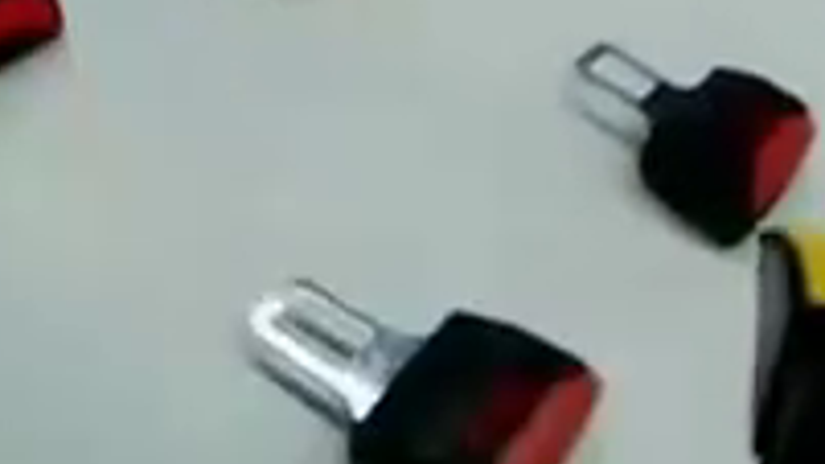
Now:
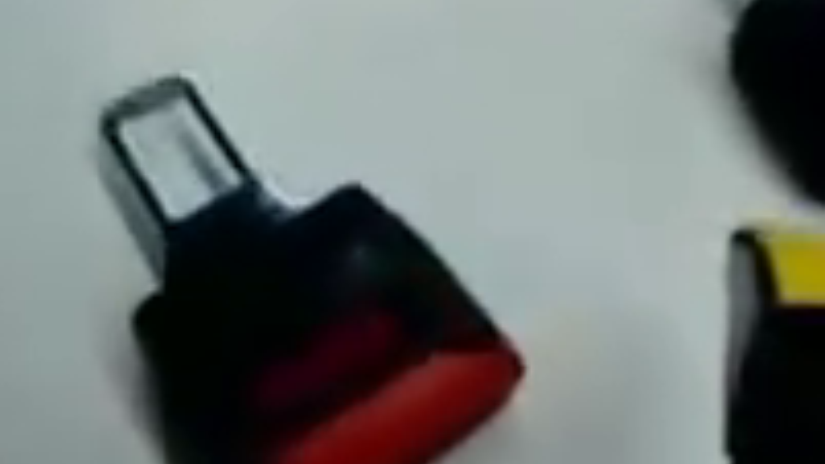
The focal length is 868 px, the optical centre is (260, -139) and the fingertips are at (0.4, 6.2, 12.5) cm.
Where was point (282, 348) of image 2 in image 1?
[470, 410]
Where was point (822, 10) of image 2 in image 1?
[707, 125]
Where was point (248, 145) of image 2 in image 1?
[351, 311]
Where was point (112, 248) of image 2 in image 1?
[289, 406]
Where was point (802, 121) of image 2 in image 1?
[708, 204]
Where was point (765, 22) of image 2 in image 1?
[662, 145]
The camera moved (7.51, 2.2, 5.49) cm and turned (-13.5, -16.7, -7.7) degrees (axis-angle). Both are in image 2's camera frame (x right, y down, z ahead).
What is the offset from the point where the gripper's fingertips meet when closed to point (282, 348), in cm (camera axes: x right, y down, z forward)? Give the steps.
Same point in image 1: (470, 410)
Lens distortion: significant, but it mostly cancels in the depth
With the camera's turn undone = (470, 410) rotated by (13.5, 16.7, 7.7) degrees = (657, 234)
Disparity in x = 657 - 282 = 375 px
Pixels from centre = 657 - 260 = 397 px
Depth = (focal length · move right - pixels from centre · move ahead) / disparity = (868 · 7.51 - 397 · 5.49) / 375 = (6518.68 - 2179.53) / 375 = 4339.15 / 375 = 11.6 cm
Right of the camera ≈ 0.3 cm
Down from the camera ≈ 7.3 cm
Offset = (right, down, depth) - fingertips = (0.3, 7.3, 11.6) - (0.4, 6.2, 12.5) = (-0.1, 1.1, -0.9) cm
Between the fingers? maybe
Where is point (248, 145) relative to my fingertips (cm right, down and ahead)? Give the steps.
Same point in image 1: (351, 311)
Lens distortion: significant, but it mostly cancels in the depth
With the camera's turn undone = (351, 311) rotated by (13.5, 16.7, 7.7) degrees = (553, 119)
Disparity in x = 553 - 248 = 305 px
Pixels from centre = 553 - 260 = 293 px
Depth = (focal length · move right - pixels from centre · move ahead) / disparity = (868 · 7.51 - 293 · 5.49) / 305 = (6518.68 - 1608.57) / 305 = 4910.11 / 305 = 16.1 cm
Right of the camera ≈ -0.2 cm
Down from the camera ≈ 5.5 cm
Offset = (right, down, depth) - fingertips = (-0.2, 5.5, 16.1) - (0.4, 6.2, 12.5) = (-0.6, -0.7, 3.6) cm
Between the fingers? no
